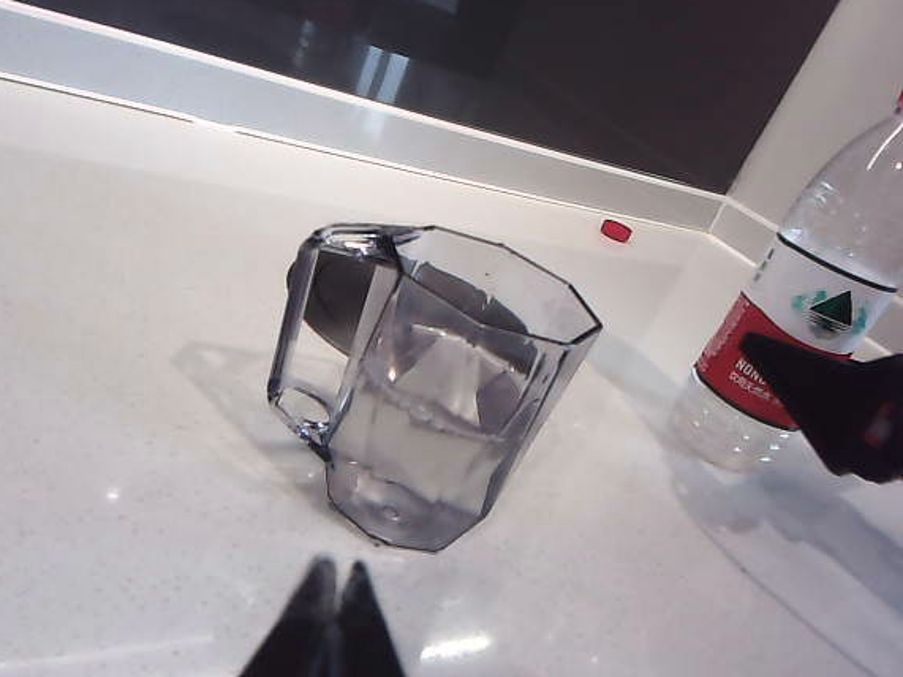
Tell me the along-axis distance from the gripper's tips to the bottle at pixel (827, 277). (in inches) -> 10.2in
Looking at the image, is the bottle at pixel (827, 277) situated on the gripper's left or right? -> right
